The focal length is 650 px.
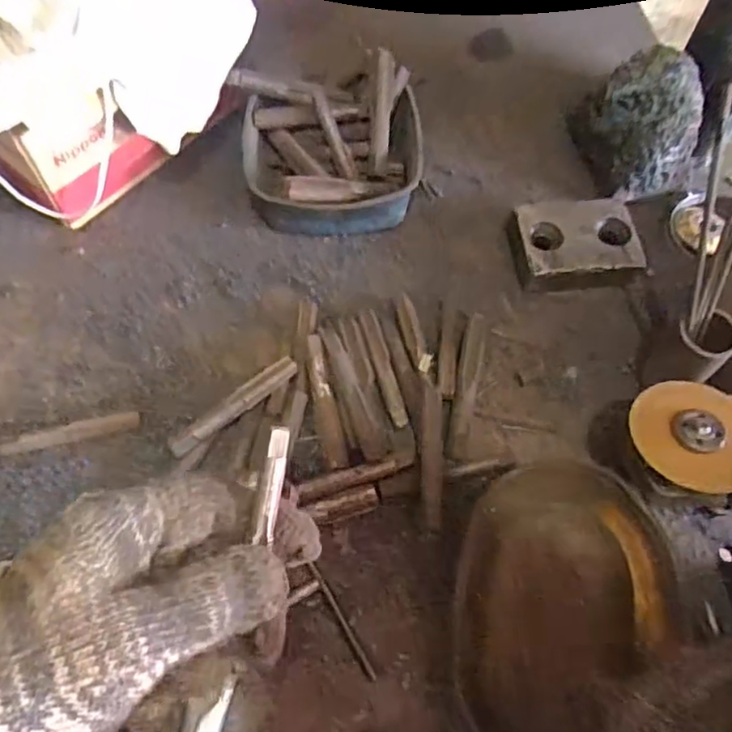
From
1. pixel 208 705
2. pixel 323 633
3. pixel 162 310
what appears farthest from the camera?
pixel 162 310

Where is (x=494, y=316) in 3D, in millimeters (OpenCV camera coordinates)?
(105, -41, 528)

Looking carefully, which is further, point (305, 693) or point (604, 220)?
point (604, 220)

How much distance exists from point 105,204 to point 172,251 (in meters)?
0.077

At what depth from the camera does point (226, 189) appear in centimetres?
58.3

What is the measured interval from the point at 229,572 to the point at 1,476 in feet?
0.976

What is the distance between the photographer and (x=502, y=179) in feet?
1.923

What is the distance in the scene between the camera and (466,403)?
493mm

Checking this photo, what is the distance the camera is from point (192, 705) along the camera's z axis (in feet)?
1.277

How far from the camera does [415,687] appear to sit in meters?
0.411

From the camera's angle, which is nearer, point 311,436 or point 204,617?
point 204,617

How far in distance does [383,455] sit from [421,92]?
361mm

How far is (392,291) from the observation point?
0.541m

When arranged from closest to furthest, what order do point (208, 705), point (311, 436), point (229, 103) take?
point (208, 705) → point (311, 436) → point (229, 103)

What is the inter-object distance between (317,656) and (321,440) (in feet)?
0.476

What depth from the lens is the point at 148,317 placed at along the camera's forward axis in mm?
534

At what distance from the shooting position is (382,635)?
16.76 inches

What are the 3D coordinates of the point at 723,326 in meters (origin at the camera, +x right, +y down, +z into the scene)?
(0.249, -0.027, 0.451)

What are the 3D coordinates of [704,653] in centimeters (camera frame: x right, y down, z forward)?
(13.1, 11.1, 25.0)

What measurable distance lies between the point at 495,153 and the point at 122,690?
0.526 meters

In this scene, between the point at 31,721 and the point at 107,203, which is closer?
the point at 31,721

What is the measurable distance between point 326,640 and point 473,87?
20.03 inches

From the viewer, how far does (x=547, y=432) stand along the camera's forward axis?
49.1 cm
